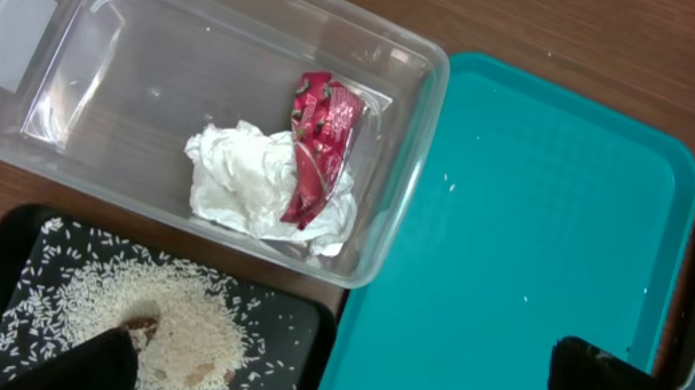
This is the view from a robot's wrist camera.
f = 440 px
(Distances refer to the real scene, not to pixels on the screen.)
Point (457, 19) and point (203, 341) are 38.1 centimetres apart.
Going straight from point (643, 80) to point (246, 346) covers 47.8 centimetres.
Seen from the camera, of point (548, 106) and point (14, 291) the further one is point (548, 106).
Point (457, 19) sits 42.9 centimetres from the camera.
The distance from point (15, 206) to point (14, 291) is 7.0 centimetres.
